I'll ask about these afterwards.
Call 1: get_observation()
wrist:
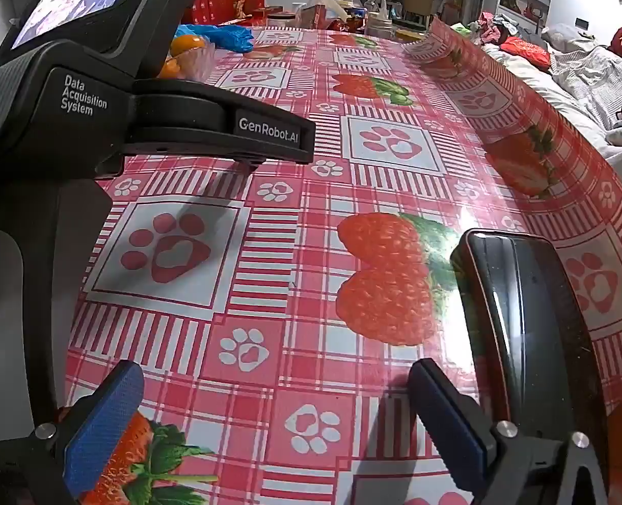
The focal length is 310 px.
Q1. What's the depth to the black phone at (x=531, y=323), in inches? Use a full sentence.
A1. The distance between the lens and the black phone at (x=531, y=323) is 4.7 inches.

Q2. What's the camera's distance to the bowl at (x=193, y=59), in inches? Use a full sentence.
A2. Measured from the camera, the bowl at (x=193, y=59) is 8.8 inches away.

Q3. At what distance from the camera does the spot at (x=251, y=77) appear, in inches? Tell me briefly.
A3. The depth at the spot at (x=251, y=77) is 11.6 inches.

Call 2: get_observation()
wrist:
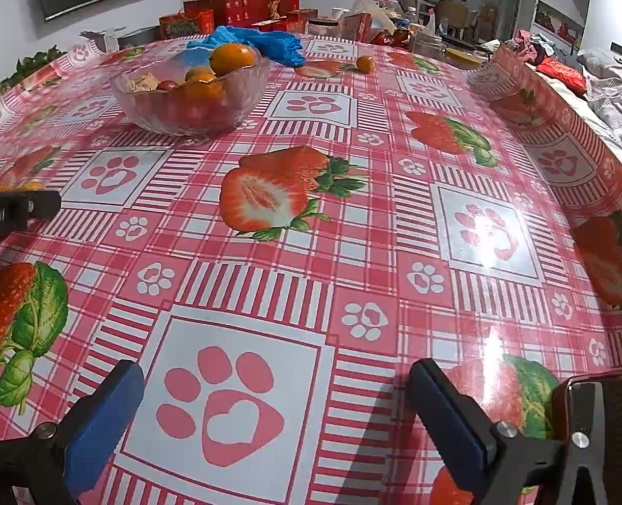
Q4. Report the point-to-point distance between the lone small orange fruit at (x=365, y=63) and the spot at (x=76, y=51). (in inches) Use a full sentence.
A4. The lone small orange fruit at (x=365, y=63) and the spot at (x=76, y=51) are 21.7 inches apart.

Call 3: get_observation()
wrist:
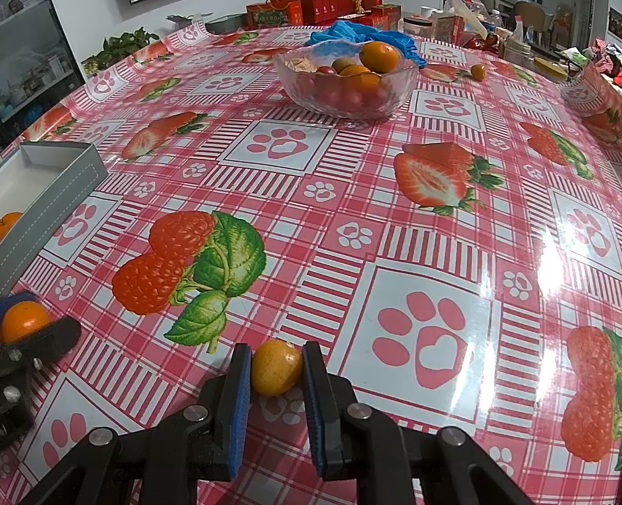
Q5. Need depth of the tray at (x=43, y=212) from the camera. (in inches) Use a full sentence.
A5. The z-distance from the camera to the tray at (x=43, y=212) is 6.8 inches.

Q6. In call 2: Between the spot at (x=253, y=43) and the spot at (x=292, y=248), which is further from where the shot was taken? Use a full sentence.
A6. Between the spot at (x=292, y=248) and the spot at (x=253, y=43), the greater distance from the camera belongs to the spot at (x=253, y=43).

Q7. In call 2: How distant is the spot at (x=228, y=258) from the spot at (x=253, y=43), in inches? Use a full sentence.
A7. The 3D distance between the spot at (x=253, y=43) and the spot at (x=228, y=258) comes to 14.3 inches.

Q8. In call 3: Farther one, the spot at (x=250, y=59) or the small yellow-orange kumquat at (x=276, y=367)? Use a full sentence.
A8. Of the spot at (x=250, y=59) and the small yellow-orange kumquat at (x=276, y=367), the camera is farther from the spot at (x=250, y=59).

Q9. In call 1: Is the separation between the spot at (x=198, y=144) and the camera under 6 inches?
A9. yes

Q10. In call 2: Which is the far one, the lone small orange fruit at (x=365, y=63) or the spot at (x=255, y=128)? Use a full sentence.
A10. In terms of distance to the camera, between the lone small orange fruit at (x=365, y=63) and the spot at (x=255, y=128) the larger belongs to the lone small orange fruit at (x=365, y=63).

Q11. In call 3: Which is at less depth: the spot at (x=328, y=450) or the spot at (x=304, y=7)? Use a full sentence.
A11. The nearer to the camera, of the spot at (x=328, y=450) and the spot at (x=304, y=7), is the spot at (x=328, y=450).

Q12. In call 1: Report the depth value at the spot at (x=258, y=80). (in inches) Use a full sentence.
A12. The spot at (x=258, y=80) appears at a camera distance of 11.3 inches.

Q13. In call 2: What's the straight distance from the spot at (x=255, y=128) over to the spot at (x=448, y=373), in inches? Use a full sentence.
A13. The straight-line distance between the spot at (x=255, y=128) and the spot at (x=448, y=373) is 8.1 inches.

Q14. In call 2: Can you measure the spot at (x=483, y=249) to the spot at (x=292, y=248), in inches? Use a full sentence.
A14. The estimated distance from the spot at (x=292, y=248) to the spot at (x=483, y=249) is 4.3 inches.

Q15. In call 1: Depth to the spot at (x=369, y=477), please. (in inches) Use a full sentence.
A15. Looking through the camera, the spot at (x=369, y=477) is about 3.4 inches away.

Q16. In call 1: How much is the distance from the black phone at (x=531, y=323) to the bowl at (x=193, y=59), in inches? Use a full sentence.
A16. Between the black phone at (x=531, y=323) and the bowl at (x=193, y=59), the distance is 12.0 inches.

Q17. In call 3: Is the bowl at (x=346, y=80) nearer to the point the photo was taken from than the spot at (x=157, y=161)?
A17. yes

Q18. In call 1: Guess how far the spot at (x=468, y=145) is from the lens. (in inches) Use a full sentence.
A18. Relative to the camera, the spot at (x=468, y=145) sits at a depth of 9.4 inches.

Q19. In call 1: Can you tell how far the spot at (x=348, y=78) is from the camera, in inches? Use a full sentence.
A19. The spot at (x=348, y=78) appears at a camera distance of 12.3 inches.

